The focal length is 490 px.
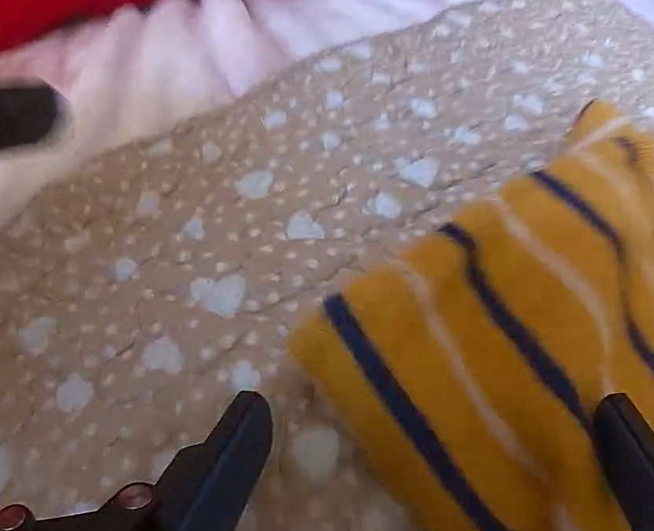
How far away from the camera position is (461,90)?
0.23 m

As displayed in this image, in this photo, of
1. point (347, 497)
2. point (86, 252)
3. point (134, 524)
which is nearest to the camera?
point (134, 524)

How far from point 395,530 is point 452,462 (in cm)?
2.4

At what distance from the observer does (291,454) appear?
0.12 metres

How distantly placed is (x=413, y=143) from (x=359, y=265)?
7.0 centimetres

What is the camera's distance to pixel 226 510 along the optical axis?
0.284 ft

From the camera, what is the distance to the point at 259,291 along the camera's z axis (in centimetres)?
15.5

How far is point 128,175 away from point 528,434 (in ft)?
0.56

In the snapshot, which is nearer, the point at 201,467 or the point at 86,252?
the point at 201,467

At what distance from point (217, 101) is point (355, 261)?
4.55 inches

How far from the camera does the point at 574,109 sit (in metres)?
0.23

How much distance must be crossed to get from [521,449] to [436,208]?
99mm

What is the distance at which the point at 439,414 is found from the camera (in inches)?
4.53

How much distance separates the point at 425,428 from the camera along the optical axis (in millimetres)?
115

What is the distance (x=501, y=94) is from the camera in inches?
9.09

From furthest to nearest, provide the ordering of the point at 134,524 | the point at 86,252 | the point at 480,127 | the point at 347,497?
the point at 480,127
the point at 86,252
the point at 347,497
the point at 134,524

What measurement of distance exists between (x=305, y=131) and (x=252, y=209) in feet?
0.16

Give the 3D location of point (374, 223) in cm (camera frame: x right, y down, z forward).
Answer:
(1.7, -1.5, 17.3)

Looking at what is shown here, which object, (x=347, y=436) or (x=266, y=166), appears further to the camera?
(x=266, y=166)

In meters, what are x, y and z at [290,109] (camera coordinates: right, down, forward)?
(-0.018, -0.070, 0.212)

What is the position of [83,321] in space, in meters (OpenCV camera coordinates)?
(-0.082, 0.018, 0.145)

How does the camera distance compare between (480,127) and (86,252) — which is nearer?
(86,252)

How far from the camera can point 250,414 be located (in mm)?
105
